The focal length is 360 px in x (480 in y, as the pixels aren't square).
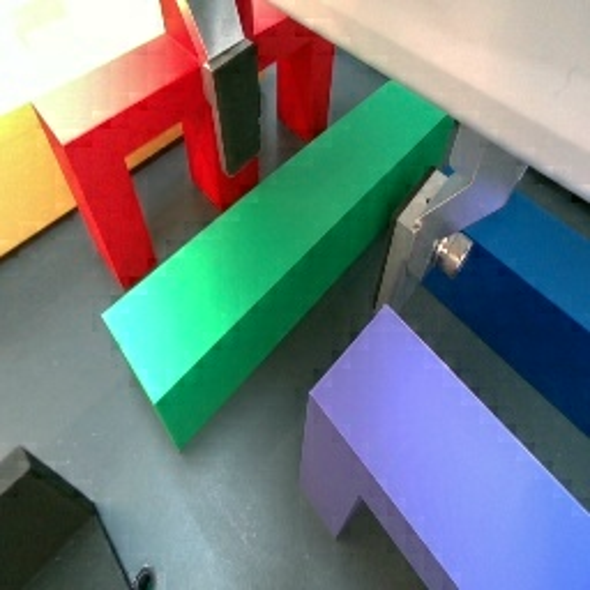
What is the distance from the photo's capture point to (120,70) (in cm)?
15.3

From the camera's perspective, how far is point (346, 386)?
89 millimetres

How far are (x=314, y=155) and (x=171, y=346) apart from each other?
0.323ft

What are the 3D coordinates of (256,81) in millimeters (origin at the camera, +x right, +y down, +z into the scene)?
(-15, -74, 166)

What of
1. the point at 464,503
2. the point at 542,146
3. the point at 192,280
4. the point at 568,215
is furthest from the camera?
the point at 568,215

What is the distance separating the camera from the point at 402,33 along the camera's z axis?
6.5 centimetres

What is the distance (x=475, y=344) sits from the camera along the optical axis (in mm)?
173

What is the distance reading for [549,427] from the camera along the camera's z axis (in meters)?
0.15

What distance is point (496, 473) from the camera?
8.0 centimetres

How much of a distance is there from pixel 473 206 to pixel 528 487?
53 mm

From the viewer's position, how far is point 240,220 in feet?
0.51

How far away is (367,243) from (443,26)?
140 millimetres

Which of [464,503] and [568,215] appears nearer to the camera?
[464,503]

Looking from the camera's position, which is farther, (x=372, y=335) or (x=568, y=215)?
(x=568, y=215)

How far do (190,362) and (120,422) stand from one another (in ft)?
0.17

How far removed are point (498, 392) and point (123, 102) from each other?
0.19 metres

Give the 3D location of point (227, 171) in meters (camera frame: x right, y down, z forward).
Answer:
(-0.029, -0.044, 0.173)

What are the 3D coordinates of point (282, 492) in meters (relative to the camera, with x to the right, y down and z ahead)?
(-0.002, 0.058, 0.141)

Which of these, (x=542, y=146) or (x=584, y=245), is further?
(x=584, y=245)

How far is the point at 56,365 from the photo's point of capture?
163 millimetres

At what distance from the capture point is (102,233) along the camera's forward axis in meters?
0.16

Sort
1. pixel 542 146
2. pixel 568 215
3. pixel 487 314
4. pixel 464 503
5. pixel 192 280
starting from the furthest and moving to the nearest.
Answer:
pixel 568 215, pixel 487 314, pixel 192 280, pixel 464 503, pixel 542 146

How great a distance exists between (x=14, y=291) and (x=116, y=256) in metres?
0.06
